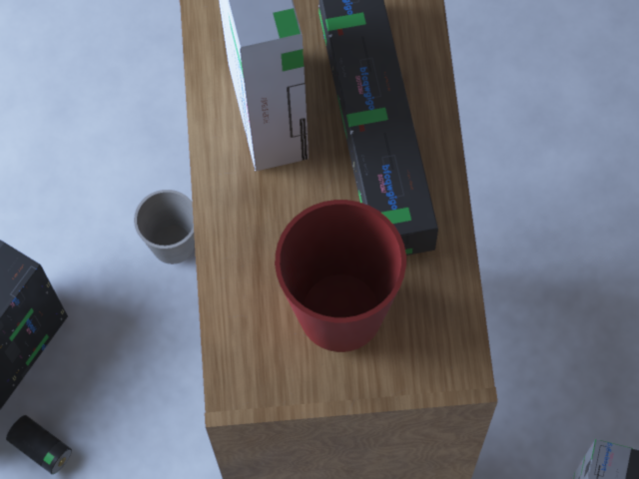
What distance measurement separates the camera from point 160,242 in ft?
5.628

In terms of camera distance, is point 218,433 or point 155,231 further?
point 155,231

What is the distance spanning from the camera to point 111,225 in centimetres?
172.8

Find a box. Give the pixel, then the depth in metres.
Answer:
(378, 118), 1.025 metres

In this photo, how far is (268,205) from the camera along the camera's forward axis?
41.19 inches

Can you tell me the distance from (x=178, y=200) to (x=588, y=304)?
45.5cm

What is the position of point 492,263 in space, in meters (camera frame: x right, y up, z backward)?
(0.188, -0.027, -1.705)

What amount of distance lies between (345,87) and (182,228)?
714 mm

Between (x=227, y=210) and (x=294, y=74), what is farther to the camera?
(x=227, y=210)

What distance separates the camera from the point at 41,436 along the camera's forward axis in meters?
1.611

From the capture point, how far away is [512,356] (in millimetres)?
1667

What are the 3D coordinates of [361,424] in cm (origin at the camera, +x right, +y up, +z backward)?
(2.8, -12.0, -101.9)

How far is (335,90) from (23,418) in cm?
69.5

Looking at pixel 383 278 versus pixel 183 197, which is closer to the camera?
pixel 383 278

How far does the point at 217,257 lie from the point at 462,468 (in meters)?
0.271

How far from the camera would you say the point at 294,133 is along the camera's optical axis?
101.4 cm

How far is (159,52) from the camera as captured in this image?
1805 mm

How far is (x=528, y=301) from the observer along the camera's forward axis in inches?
66.49
